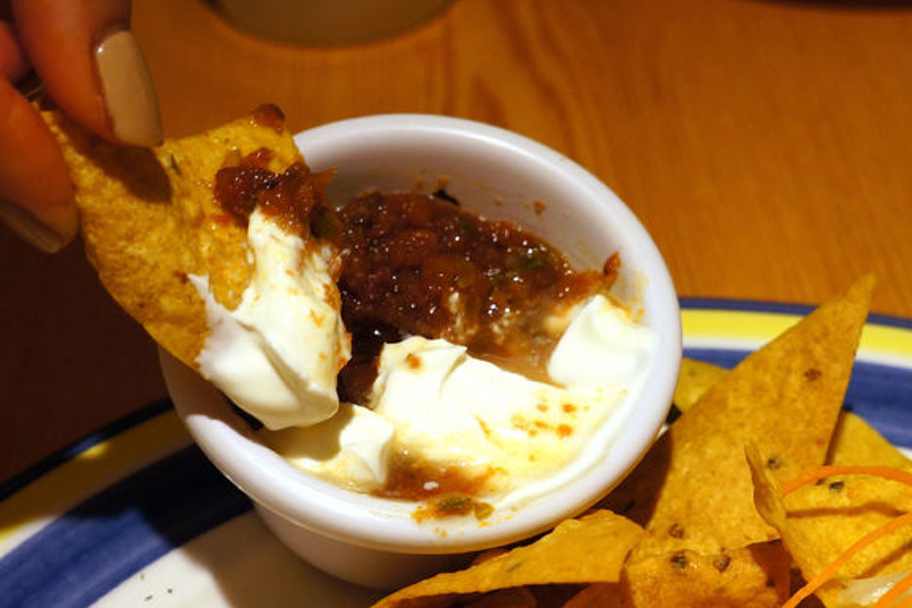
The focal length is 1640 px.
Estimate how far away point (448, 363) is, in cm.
22.1
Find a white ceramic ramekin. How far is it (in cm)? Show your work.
Position in the image: (488, 193)
Endpoints: (322, 567), (566, 159)
Span in the image = √((566 - 322)² + (567 - 159)²) = 475 px
Actual span ≈ 6.7 cm
Distance = focal length × actual span / span in the image = 1640 × 6.7 / 475 = 23.1 cm
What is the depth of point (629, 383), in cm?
22.0
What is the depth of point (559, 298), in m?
0.236
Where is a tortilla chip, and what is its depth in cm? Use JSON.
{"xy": [486, 575], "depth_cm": 20.8}
